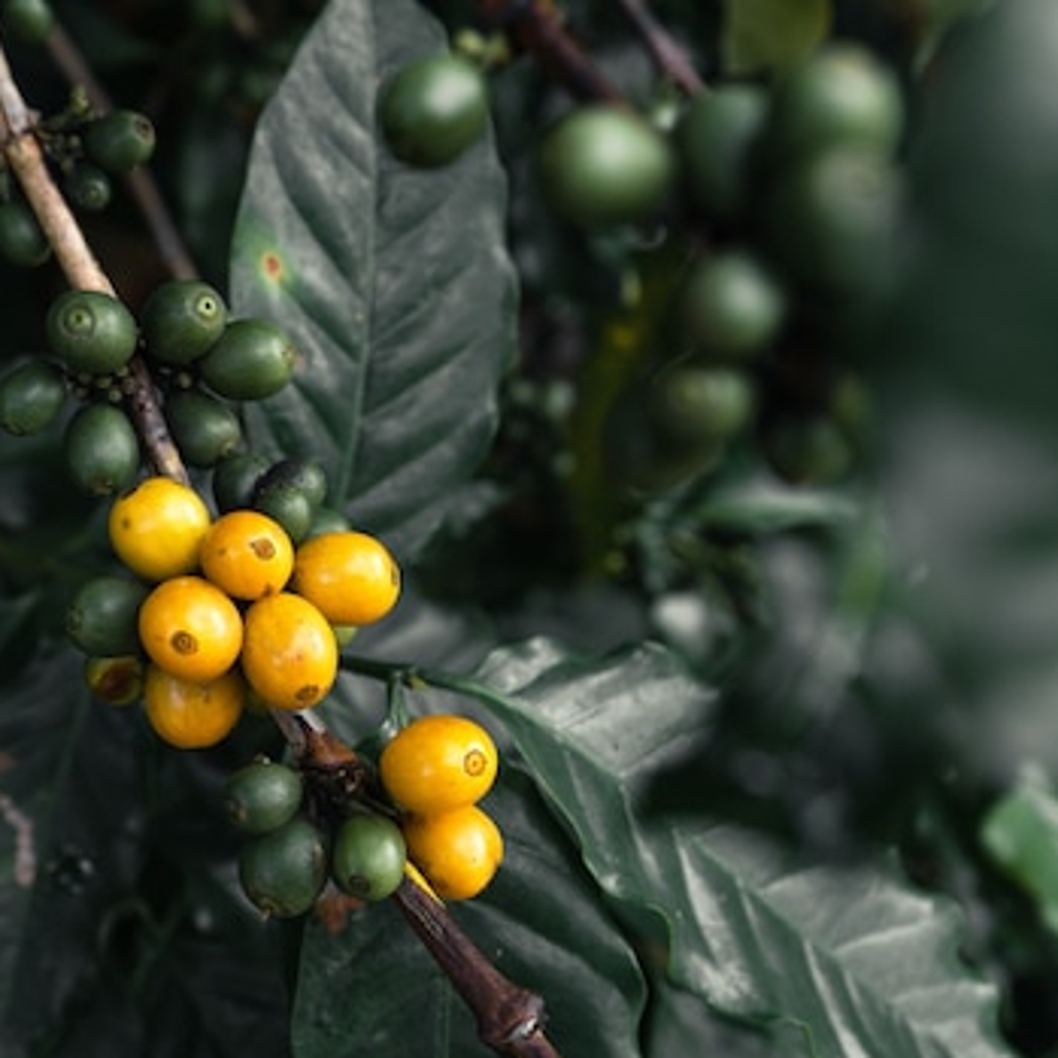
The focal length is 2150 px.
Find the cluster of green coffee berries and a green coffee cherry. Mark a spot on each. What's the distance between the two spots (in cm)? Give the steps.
Cluster of green coffee berries: pixel (750, 250), depth ≈ 22.8 cm
Green coffee cherry: pixel (719, 147), depth ≈ 23.0 cm
Difference across the image ≈ 1.2 cm
Depth difference = 23.0 - 22.8 = 0.2 cm
Distance = sqrt(difference across the image^2 + depth difference^2) = sqrt(1.2^2 + 0.2^2) = 1.2 cm
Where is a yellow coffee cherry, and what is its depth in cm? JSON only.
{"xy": [289, 653], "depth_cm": 29.8}
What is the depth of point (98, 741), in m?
0.417
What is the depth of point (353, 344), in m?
0.384
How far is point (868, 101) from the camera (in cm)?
21.9
